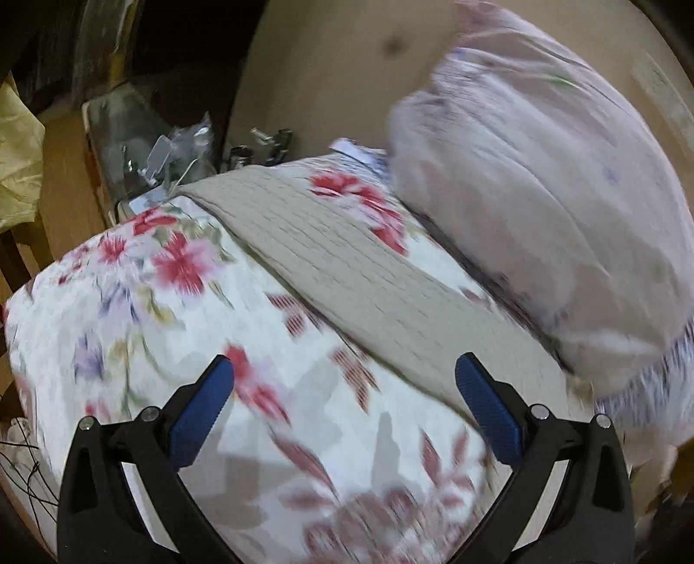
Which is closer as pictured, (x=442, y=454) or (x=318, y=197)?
(x=442, y=454)

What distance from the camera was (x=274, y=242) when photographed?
20.5 centimetres

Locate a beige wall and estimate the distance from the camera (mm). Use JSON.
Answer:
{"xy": [325, 65], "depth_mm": 421}

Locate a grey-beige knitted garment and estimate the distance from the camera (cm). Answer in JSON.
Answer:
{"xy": [347, 260], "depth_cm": 23.0}

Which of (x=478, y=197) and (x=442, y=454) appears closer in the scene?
(x=442, y=454)

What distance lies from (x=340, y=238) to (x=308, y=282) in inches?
2.38

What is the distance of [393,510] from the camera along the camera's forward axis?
0.429ft

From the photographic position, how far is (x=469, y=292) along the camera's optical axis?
286mm

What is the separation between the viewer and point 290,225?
0.728 feet

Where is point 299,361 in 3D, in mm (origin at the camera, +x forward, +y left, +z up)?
(168, 31, -50)

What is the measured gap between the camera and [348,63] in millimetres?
395

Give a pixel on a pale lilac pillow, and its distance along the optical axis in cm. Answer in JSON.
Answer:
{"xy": [542, 187], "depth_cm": 20.4}

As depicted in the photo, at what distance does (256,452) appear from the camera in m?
0.12

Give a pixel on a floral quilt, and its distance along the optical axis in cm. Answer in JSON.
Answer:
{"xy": [143, 339], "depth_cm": 11.8}

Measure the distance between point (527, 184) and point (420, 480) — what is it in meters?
0.28

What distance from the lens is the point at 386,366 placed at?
0.19 metres

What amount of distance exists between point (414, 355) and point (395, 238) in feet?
0.42

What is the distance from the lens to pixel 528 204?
0.716 ft

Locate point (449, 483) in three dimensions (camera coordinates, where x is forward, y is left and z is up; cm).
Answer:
(15.5, -8.0, -15.6)

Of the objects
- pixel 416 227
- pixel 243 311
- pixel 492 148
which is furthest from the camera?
pixel 416 227

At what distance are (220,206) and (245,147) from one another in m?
0.43
